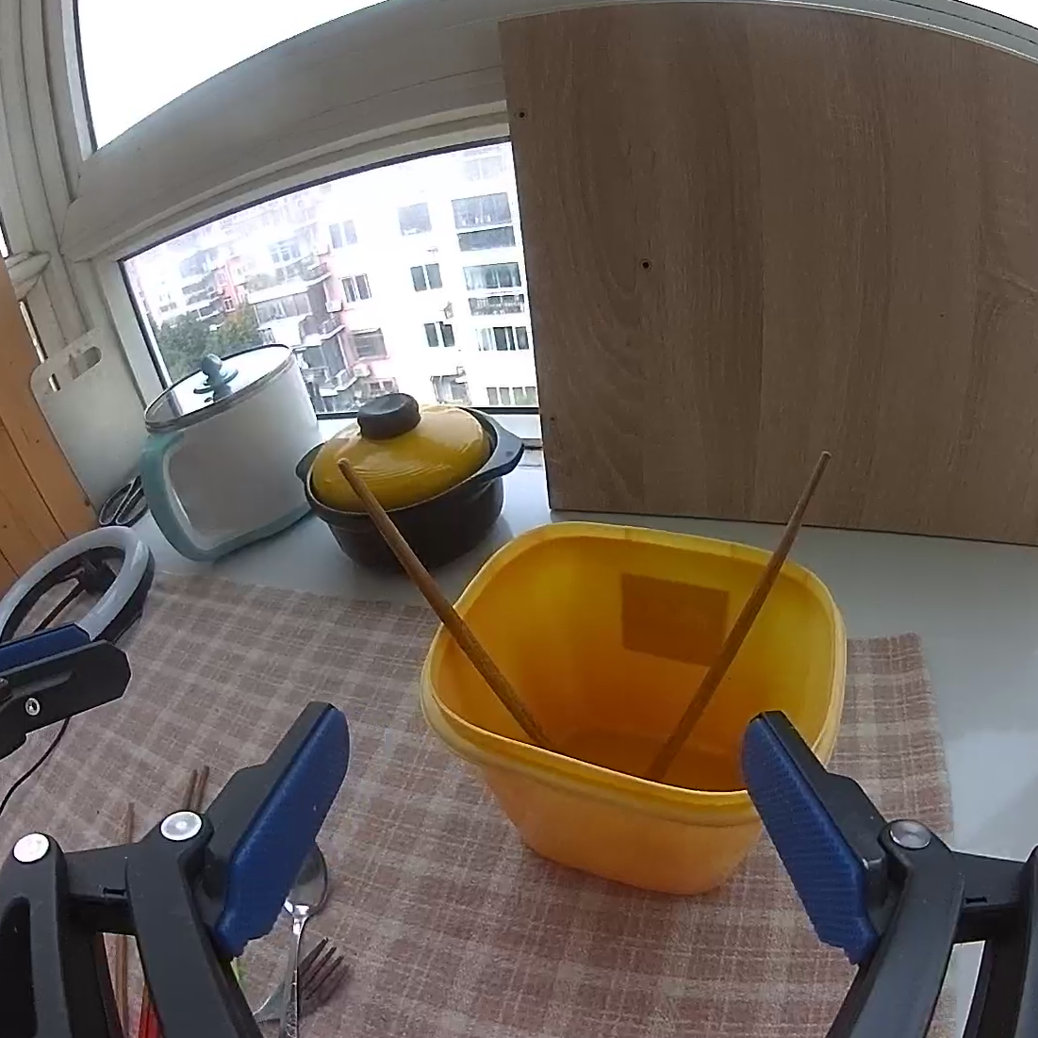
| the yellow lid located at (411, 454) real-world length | 14.2 centimeters |
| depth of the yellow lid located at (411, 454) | 42.1 centimeters |
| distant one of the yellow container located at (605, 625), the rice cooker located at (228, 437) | the rice cooker |
